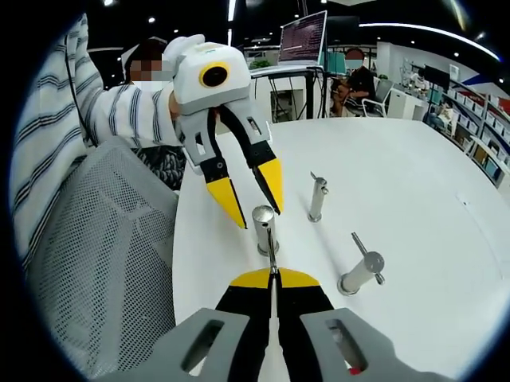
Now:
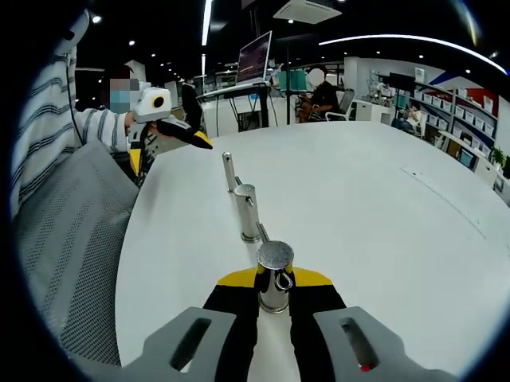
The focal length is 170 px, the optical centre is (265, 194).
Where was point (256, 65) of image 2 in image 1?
[307, 46]
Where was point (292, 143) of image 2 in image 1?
[357, 148]
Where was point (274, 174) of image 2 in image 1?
[353, 196]
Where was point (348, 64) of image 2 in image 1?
[381, 49]
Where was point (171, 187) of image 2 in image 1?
hidden
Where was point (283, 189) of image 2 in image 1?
[367, 222]
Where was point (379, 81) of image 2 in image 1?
[413, 71]
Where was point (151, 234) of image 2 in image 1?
[213, 278]
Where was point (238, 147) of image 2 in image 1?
[298, 145]
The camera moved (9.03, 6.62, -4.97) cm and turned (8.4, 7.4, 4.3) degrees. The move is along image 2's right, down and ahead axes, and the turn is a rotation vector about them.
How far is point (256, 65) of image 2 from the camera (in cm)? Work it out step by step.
In image 1: (307, 46)
Lens distortion: too large to triangulate
Depth ≈ 55.8 cm
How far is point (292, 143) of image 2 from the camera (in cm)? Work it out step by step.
In image 1: (357, 148)
Lens distortion: too large to triangulate
Depth ≈ 43.6 cm
